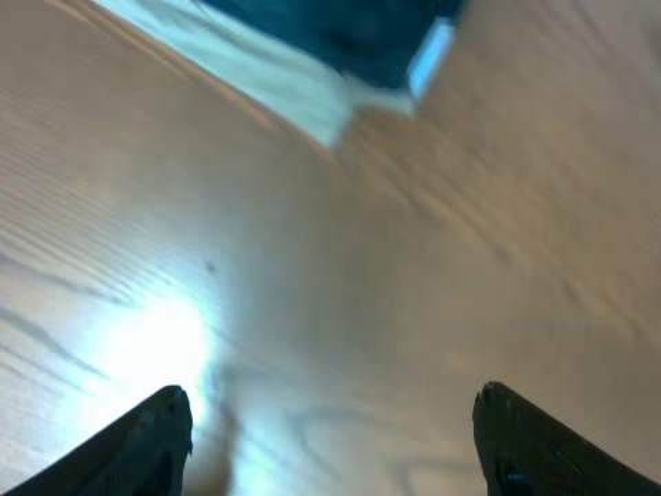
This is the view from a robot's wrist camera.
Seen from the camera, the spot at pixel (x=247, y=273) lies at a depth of 379 millimeters.
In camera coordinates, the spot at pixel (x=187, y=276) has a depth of 372 millimeters.
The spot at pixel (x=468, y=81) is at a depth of 385 millimeters.
